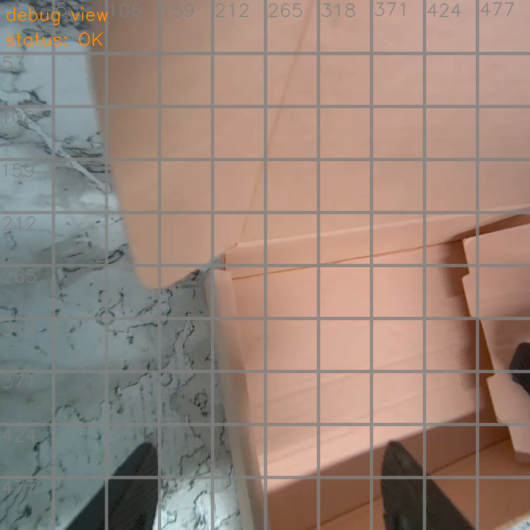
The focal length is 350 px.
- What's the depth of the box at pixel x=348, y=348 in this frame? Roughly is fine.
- 15 cm
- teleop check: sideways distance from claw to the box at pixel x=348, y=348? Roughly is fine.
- right 4 cm
